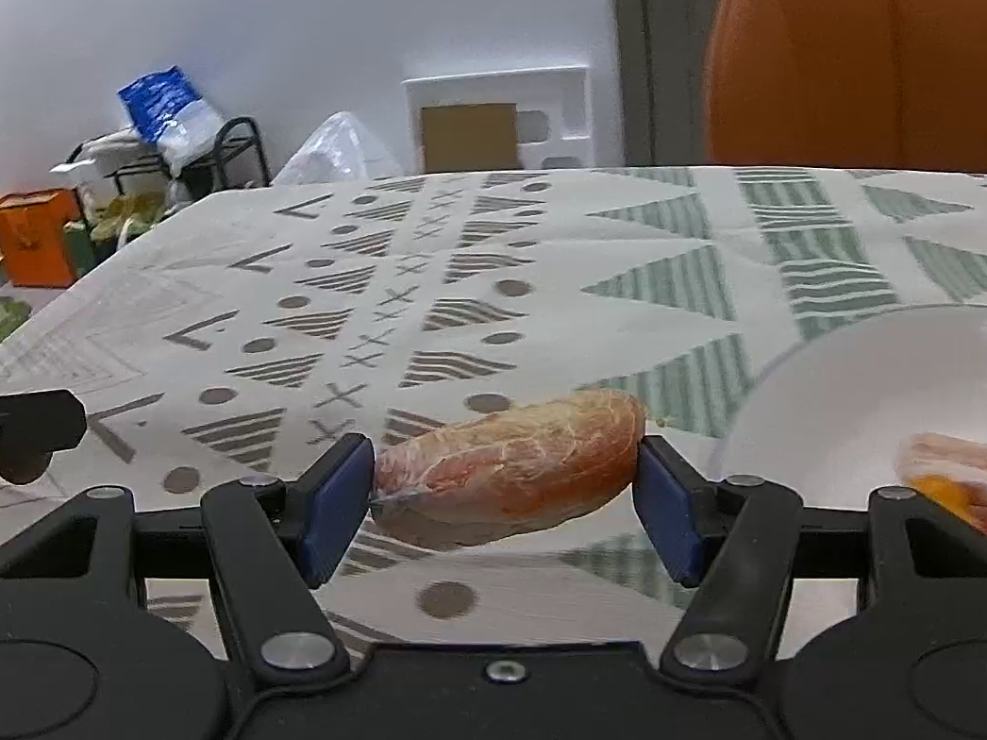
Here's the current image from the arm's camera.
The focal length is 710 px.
object length the peeled pomelo segment at (510,465) (m) ... 0.052
the peeled pomelo segment at (510,465) physical width (m) ... 0.025
